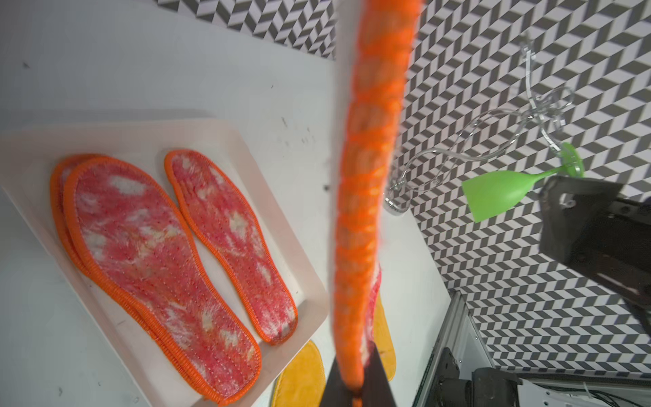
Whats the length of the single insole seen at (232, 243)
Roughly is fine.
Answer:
0.25 m.
